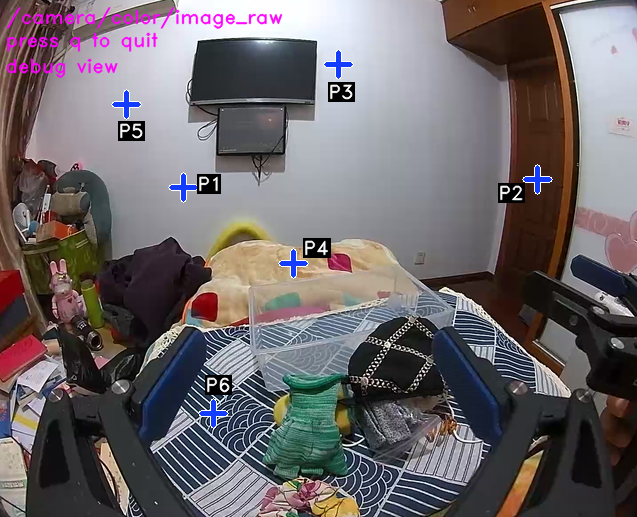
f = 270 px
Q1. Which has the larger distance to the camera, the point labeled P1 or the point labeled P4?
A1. The point labeled P1

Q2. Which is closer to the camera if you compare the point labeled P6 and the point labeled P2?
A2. The point labeled P6

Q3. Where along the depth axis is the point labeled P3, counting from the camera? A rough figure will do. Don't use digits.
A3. One hundred forty centimetres

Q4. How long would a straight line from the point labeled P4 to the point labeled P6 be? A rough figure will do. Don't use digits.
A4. Sixty-four centimetres

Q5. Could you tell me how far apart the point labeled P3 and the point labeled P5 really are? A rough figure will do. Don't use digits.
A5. One hundred thirty-six centimetres

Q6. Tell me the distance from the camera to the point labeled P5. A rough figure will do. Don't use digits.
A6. One hundred seventeen centimetres

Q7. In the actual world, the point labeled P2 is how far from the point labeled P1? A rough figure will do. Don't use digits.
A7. Two hundred fifty-four centimetres

